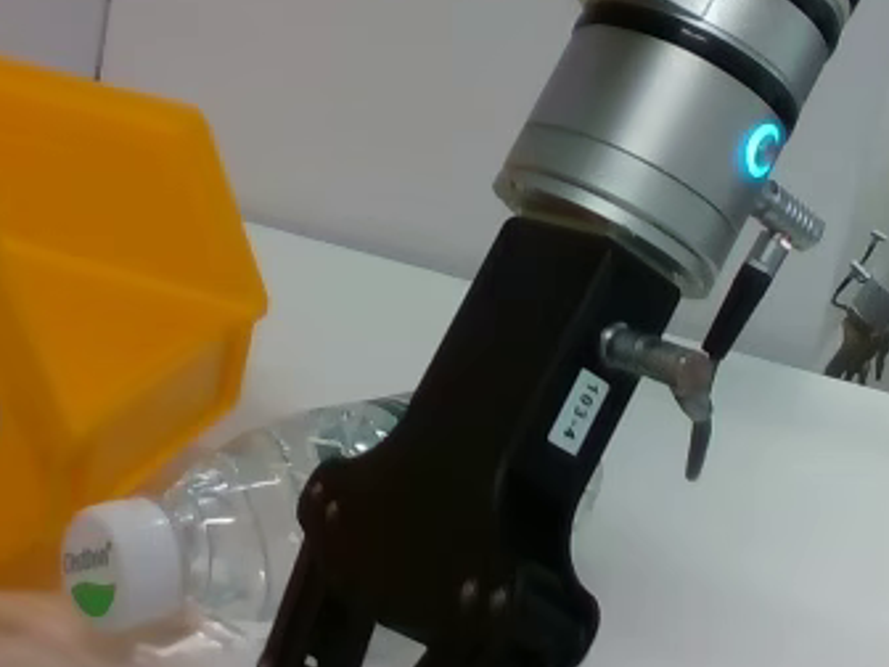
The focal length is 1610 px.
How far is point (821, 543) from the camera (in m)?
0.60
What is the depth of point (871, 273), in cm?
207.9
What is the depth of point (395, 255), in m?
0.86
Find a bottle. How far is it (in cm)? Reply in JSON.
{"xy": [210, 546], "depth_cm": 42.6}
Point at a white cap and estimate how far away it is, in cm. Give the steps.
Pixel: (123, 565)
Edge pixels: (109, 504), (134, 629)
Apparent size = √((134 - 109)² + (629 - 504)²) = 127 px
Real size ≈ 3.2 cm
Distance from the camera = focal length · real size / apparent size = 1610 · 3.2 / 127 = 40.6 cm
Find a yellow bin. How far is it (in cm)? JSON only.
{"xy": [123, 242], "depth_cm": 54.3}
